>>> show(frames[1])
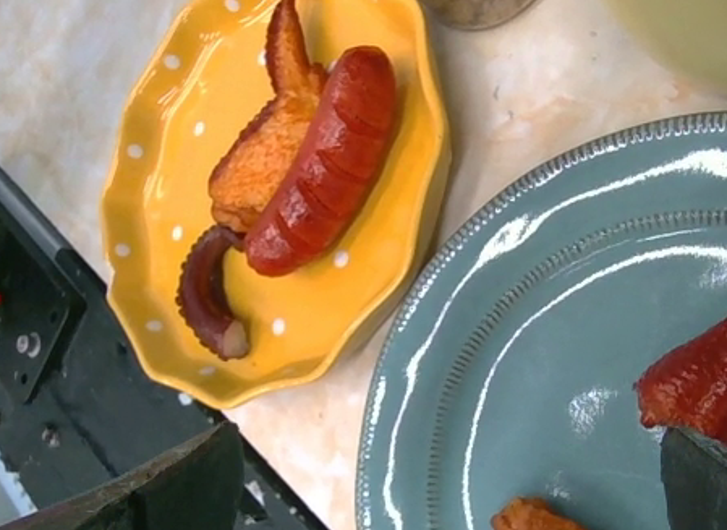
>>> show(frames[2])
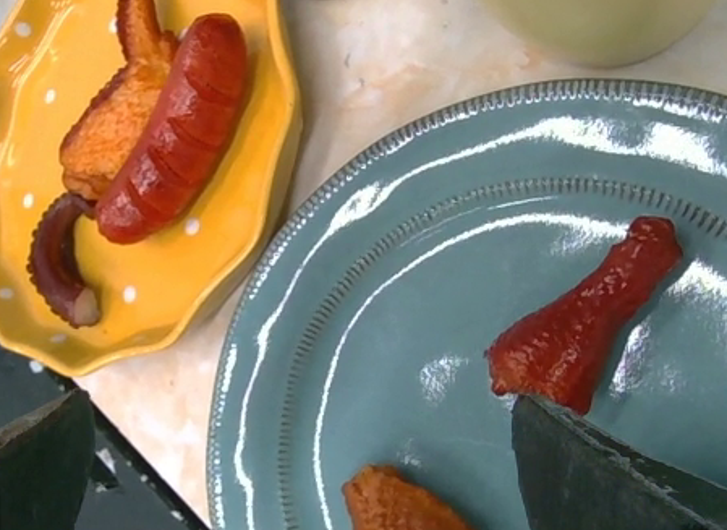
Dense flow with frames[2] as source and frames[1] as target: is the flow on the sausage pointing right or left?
right
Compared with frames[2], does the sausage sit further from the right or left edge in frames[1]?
left
